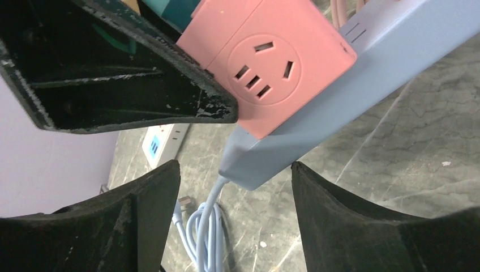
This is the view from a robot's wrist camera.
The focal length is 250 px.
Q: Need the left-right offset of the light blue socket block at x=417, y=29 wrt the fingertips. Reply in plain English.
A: Probably 0.071 m right.
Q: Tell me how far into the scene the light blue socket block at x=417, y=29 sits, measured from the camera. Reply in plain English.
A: Estimated at 0.091 m.
